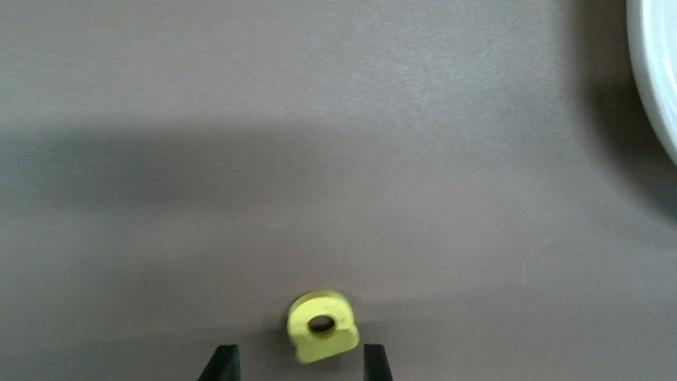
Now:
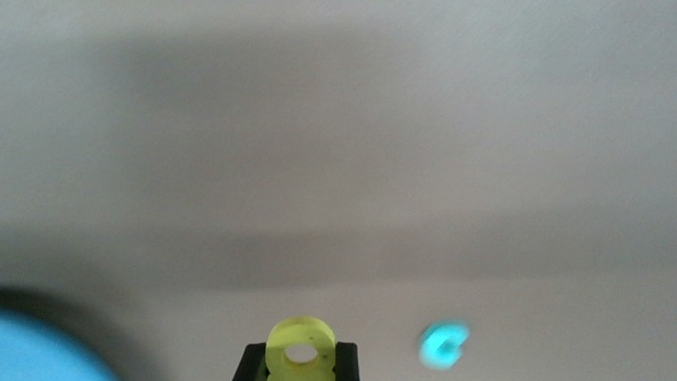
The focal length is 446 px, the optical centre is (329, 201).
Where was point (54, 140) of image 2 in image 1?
out of view
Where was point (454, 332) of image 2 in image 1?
out of view
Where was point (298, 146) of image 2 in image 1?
out of view
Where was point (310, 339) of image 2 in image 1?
moved
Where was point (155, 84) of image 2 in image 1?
out of view
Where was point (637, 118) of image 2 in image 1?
[326, 208]
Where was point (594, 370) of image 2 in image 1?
out of view
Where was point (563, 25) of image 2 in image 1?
[204, 99]
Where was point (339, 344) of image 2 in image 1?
on the gripper
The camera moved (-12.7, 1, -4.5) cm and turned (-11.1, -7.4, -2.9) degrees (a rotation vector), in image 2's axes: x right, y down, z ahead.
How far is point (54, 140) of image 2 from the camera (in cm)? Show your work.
In image 1: out of view, so can't triangulate
Estimated depth ~ 22.7 cm
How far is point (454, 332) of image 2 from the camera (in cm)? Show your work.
In image 1: out of view, so can't triangulate
Estimated depth ~ 26.4 cm
